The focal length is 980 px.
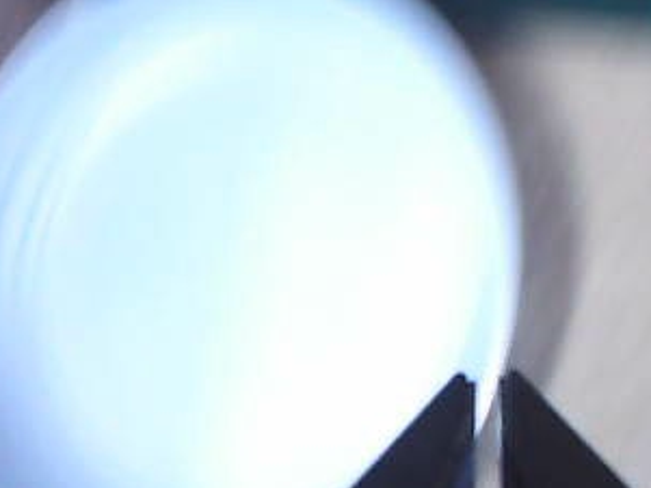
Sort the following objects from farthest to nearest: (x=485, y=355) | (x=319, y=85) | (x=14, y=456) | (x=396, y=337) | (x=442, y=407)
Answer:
(x=14, y=456)
(x=319, y=85)
(x=396, y=337)
(x=485, y=355)
(x=442, y=407)

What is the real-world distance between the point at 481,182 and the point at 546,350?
0.050 metres

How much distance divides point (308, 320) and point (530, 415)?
187mm

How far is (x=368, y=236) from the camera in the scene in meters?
0.286

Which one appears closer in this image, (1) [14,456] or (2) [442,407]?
(2) [442,407]

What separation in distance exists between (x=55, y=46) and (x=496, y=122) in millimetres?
145

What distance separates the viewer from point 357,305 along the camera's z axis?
28.6 cm

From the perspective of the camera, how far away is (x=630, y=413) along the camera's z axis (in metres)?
0.247

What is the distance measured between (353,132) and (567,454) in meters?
0.202

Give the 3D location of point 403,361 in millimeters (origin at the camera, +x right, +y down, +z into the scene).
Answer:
(22, 33, 278)

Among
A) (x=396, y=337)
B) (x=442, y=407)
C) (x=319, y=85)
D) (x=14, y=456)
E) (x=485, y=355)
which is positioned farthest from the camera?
(x=14, y=456)

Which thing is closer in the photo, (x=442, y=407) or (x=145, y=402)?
(x=442, y=407)

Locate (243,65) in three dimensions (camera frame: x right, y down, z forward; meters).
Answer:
(-0.026, -0.056, 0.312)

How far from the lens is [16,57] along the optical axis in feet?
1.213

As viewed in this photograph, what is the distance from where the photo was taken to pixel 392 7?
287 mm

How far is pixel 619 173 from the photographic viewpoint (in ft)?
0.834

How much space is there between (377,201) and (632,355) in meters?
0.085

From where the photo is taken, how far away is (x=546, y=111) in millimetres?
267

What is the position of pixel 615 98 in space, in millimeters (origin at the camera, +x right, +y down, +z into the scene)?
(78, -40, 257)

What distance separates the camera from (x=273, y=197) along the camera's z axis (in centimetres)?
30.3

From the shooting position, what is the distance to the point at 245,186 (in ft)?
1.012

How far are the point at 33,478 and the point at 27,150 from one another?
0.102m
